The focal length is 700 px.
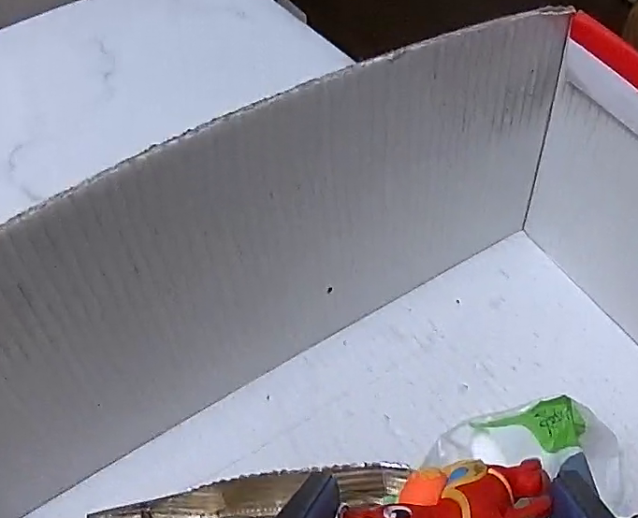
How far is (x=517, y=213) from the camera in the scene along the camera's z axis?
0.907 ft

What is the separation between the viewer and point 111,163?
33.6 centimetres

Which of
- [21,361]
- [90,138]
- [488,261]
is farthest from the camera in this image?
[90,138]

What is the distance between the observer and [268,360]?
0.813ft

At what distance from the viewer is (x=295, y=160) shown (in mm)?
196

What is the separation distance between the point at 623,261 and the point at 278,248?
125mm

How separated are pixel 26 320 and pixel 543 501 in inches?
5.33

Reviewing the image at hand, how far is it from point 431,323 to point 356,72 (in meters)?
0.112

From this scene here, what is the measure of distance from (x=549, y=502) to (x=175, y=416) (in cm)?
13.9

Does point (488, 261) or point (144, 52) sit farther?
point (144, 52)

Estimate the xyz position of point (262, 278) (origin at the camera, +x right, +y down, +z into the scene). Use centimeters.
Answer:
(-1.8, 0.6, 21.9)

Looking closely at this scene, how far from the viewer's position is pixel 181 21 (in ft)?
1.368

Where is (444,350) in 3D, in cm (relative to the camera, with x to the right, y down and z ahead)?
(4.6, 3.4, 25.5)

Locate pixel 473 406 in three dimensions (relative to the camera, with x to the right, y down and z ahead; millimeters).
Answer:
(54, 52, 239)

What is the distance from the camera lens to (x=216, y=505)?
0.179 meters

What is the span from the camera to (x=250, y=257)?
21.0cm

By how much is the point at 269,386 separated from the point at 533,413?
3.93 inches

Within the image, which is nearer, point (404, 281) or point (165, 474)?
point (165, 474)

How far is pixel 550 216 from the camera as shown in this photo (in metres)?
0.268

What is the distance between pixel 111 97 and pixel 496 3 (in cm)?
174.4

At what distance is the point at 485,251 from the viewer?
0.283 m

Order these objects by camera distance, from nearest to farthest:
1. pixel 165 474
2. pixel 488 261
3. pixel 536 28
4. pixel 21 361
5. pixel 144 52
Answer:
pixel 21 361
pixel 536 28
pixel 165 474
pixel 488 261
pixel 144 52

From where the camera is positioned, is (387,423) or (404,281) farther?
(404,281)
